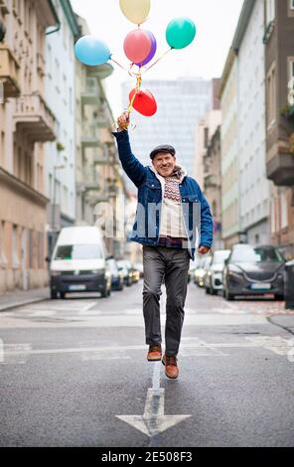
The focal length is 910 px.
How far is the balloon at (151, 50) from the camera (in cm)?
961.7
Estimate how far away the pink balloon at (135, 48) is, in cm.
945.3
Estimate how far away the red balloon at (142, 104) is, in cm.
918.8
